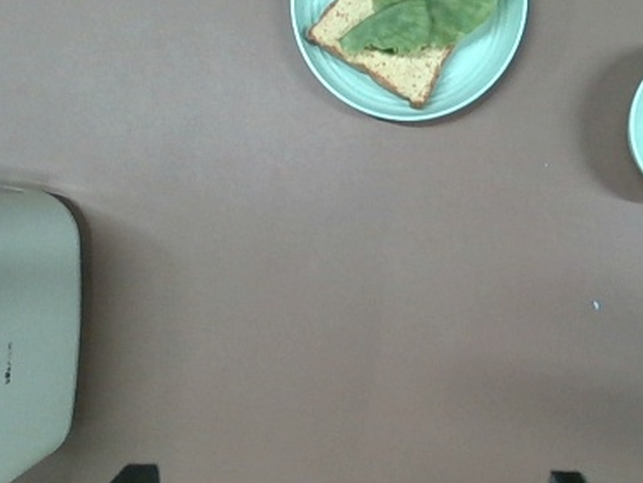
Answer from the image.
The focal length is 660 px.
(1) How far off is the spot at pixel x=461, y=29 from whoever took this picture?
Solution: 54.1 centimetres
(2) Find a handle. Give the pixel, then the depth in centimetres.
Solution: I can't tell, because I don't see any handle.
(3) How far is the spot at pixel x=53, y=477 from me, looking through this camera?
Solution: 65.3 centimetres
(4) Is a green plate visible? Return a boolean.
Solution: true
